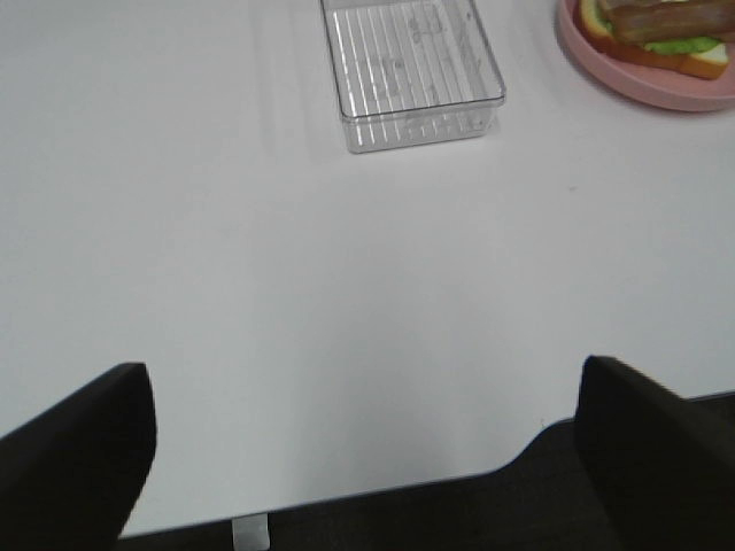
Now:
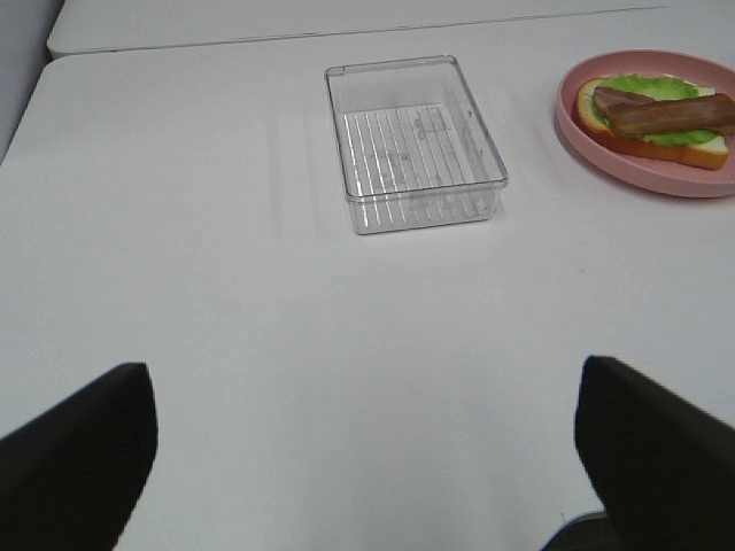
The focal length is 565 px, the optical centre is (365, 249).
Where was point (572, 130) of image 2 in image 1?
[572, 34]
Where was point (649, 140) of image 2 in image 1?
[650, 48]
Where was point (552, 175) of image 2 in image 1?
[550, 84]
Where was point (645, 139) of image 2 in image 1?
[647, 47]
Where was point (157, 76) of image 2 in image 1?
out of view
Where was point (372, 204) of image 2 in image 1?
[367, 125]
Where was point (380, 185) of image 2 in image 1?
[373, 97]
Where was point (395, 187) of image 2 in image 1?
[389, 101]
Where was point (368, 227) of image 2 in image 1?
[362, 146]
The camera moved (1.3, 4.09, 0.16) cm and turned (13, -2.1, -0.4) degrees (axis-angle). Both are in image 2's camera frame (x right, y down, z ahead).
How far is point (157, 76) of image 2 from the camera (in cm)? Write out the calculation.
Same point in image 1: out of view, so can't triangulate
Depth ≈ 64.3 cm
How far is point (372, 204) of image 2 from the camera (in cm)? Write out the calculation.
Same point in image 1: (367, 125)
Lens distortion: small
Without the rotation = (367, 125) rotated by (-13, 2.1, 0.4) degrees = (388, 255)
Disparity in y = 255 − 204 = 51 px
Pixels from centre = 255 − 249 = 6 px
Depth = (focal length × move down − pixels from centre × move ahead) / disparity = (565 × 4.09 − 6 × 0.16) / 51 = (2310.85 − 0.96) / 51 = 2309.89 / 51 = 45.3 cm
